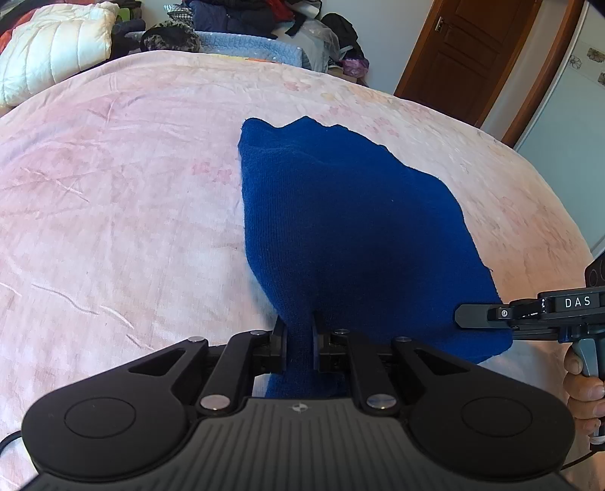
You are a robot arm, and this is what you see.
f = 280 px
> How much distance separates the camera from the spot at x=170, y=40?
0.465 meters
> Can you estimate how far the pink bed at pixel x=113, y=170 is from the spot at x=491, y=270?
0.430 meters
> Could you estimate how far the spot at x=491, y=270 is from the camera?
0.287 meters
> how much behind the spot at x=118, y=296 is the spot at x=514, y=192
0.295 meters
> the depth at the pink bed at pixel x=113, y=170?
0.231 meters
